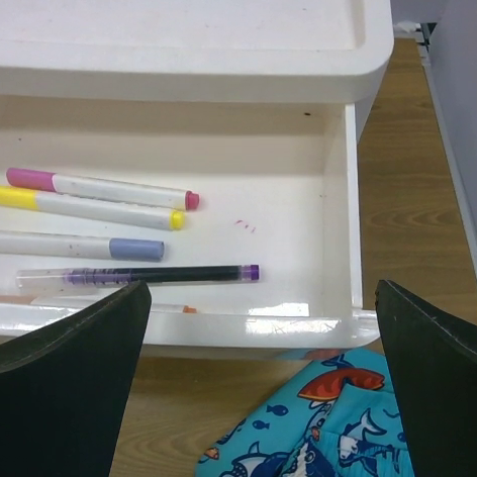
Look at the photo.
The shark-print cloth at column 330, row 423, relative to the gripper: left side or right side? Confirmed: right.
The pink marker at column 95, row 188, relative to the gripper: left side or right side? Confirmed: left.
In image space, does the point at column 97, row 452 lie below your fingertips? Yep.
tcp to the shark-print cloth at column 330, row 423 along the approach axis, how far Around 1.8 centimetres to go.
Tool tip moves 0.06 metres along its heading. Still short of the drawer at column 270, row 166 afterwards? Yep.
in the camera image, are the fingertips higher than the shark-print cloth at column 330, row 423 Yep.
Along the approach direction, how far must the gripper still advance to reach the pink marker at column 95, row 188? It's 10.6 centimetres.
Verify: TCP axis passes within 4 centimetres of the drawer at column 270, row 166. Nope.
